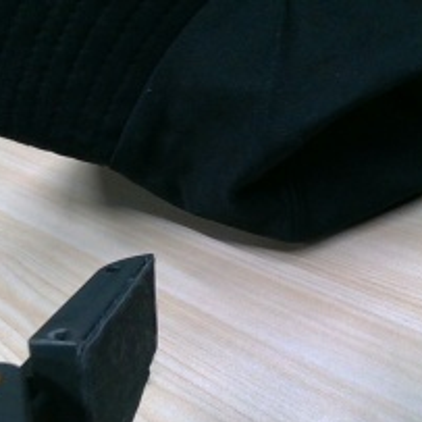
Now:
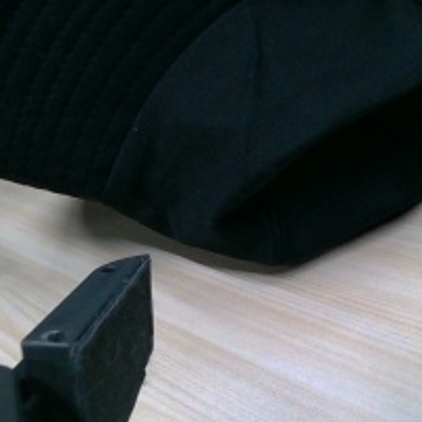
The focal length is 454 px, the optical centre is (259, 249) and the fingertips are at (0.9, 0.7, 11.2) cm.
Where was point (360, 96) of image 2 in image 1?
[394, 64]
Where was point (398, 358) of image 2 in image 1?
[419, 344]
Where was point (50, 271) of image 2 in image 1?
[53, 239]
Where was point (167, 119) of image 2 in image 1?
[184, 80]
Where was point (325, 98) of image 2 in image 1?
[356, 64]
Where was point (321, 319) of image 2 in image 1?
[338, 300]
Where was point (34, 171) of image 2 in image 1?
[38, 130]
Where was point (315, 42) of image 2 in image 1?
[349, 2]
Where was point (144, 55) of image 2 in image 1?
[161, 8]
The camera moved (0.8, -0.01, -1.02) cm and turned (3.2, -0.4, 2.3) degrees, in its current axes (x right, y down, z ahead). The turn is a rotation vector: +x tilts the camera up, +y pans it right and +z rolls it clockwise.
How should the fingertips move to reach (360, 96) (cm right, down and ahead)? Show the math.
Same point in image 1: (394, 64)
Lens distortion: small
Without the rotation = (394, 64) rotated by (-3.2, 0.4, -2.3) degrees = (388, 87)
Shift in x = 388 - 360 = 28 px
Pixels from centre = 388 - 259 = 129 px
Depth = (focal length * move right - pixels from centre * move ahead) / shift = (454 * 0.8 - 129 * (-1.02)) / 28 = (363.2 - (-131.58)) / 28 = 494.78 / 28 = 17.7 cm
Right of the camera = (x - centre x) * depth / focal length = (360 - 259) * 17.7 / 454 = 3.9 cm
Down from the camera = (y - centre y) * depth / focal length = (96 - 249) * 17.7 / 454 = -6.0 cm
Offset = (right, down, depth) - fingertips = (3.9, -6.0, 17.7) - (0.9, 0.7, 11.2) = (3.0, -6.7, 6.5) cm
Between the fingers? no
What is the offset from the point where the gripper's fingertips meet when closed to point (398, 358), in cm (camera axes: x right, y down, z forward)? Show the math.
Same point in image 1: (419, 344)
Lens distortion: small
Without the rotation = (419, 344) rotated by (-3.2, 0.4, -2.3) degrees = (429, 364)
Shift in x = 429 - 398 = 31 px
Pixels from centre = 429 - 259 = 170 px
Depth = (focal length * move right - pixels from centre * move ahead) / shift = (454 * 0.8 - 170 * (-1.02)) / 31 = (363.2 - (-173.4)) / 31 = 536.6 / 31 = 17.3 cm
Right of the camera = (x - centre x) * depth / focal length = (398 - 259) * 17.3 / 454 = 5.3 cm
Down from the camera = (y - centre y) * depth / focal length = (358 - 249) * 17.3 / 454 = 4.2 cm
Offset = (right, down, depth) - fingertips = (5.3, 4.2, 17.3) - (0.9, 0.7, 11.2) = (4.4, 3.5, 6.1) cm
Between the fingers? no
